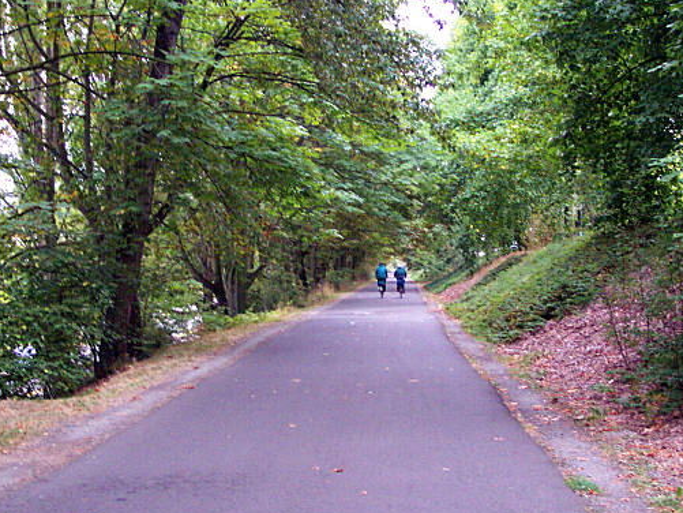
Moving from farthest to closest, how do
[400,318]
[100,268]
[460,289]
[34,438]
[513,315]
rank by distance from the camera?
[460,289], [400,318], [513,315], [100,268], [34,438]

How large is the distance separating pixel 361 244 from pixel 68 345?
2367cm

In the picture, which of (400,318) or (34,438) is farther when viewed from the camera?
(400,318)

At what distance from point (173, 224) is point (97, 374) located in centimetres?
342

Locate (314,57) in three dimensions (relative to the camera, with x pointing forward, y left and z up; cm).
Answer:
(1012, 42, 308)

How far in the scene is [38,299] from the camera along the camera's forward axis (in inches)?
419

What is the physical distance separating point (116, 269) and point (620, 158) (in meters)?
9.17

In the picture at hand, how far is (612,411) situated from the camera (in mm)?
7366

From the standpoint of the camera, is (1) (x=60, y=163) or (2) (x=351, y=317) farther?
(2) (x=351, y=317)

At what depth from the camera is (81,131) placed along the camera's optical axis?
1299 centimetres

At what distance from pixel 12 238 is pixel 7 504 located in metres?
6.38

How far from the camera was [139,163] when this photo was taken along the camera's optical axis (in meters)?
11.8

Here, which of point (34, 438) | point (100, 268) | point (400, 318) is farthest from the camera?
point (400, 318)

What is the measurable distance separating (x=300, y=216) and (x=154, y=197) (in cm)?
332

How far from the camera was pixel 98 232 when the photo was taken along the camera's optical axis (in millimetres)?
11021

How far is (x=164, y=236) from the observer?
16.0 meters

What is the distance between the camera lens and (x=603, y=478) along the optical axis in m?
5.06

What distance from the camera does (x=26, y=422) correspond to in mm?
7116

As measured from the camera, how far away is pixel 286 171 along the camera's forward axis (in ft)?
38.5

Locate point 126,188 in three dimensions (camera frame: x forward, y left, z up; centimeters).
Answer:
(1118, 370, 116)

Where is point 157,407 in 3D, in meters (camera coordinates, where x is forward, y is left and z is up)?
(7.86, 2.23, -1.83)

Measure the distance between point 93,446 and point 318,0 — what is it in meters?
6.70

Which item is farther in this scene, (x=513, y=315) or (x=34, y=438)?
(x=513, y=315)
